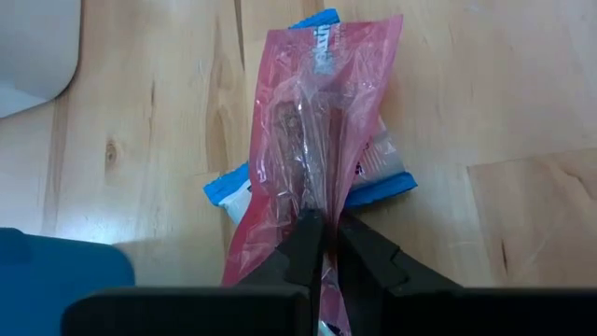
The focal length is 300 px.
Q: The gripper tips — how far from the pink packet @ (312, 160)?
A: 1.0 in
Q: Find the gripper displacement, left-right and up-down in the camera view, that aligns it with the blue-and-white bar @ (374, 182).
A: right 0.6 in and up 0.6 in
